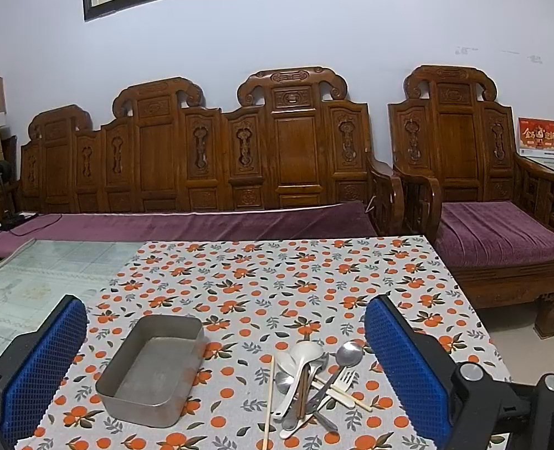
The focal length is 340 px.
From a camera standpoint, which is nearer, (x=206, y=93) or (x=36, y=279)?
(x=36, y=279)

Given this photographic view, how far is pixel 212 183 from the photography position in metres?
1.622

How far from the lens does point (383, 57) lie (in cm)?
144.2

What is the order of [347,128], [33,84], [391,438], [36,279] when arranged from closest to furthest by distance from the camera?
1. [391,438]
2. [36,279]
3. [347,128]
4. [33,84]

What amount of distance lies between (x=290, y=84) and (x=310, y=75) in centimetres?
10.6

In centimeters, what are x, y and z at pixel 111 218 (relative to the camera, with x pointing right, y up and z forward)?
(-82.8, 2.4, 157.7)

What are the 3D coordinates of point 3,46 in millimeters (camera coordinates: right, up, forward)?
(-1861, 1243, 1555)

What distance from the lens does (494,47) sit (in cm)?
132.3

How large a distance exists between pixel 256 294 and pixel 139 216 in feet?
3.538

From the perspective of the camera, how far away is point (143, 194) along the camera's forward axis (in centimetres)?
167.1

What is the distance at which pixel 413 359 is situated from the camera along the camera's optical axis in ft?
0.292

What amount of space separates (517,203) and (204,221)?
4.995 ft

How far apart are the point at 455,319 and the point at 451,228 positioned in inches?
25.29

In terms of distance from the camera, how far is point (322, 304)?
2.231 feet

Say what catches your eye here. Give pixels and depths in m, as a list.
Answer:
- orange-patterned tablecloth [284,274]: 0.800 m
- empty rectangular metal tray [152,371]: 0.504 m

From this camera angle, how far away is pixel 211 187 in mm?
1624

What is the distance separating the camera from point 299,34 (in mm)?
1449
